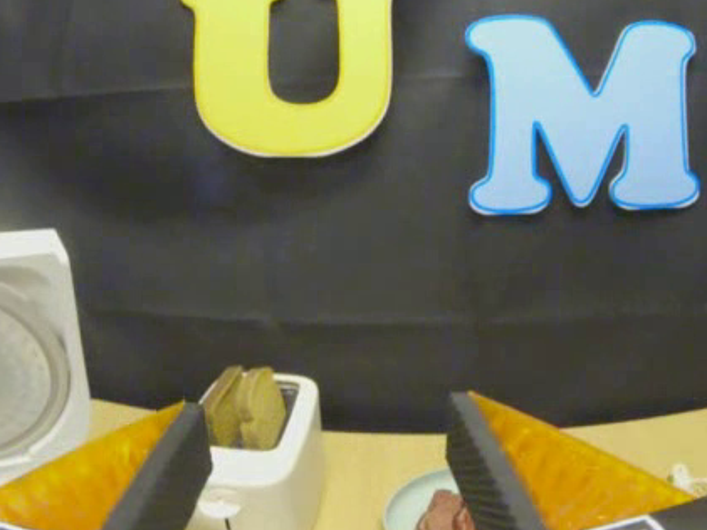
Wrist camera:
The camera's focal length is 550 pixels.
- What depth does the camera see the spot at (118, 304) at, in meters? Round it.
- Its depth is about 0.87 m.
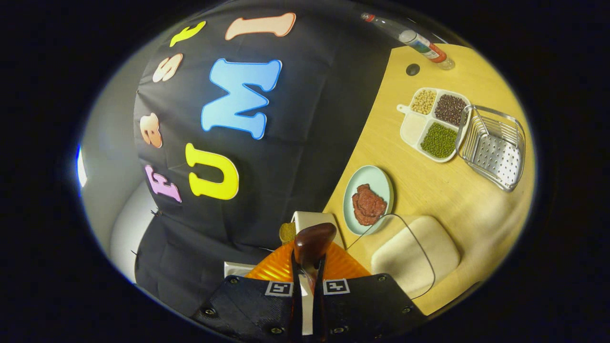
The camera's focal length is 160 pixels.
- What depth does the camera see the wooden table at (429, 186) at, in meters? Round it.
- Its depth is about 0.22 m.
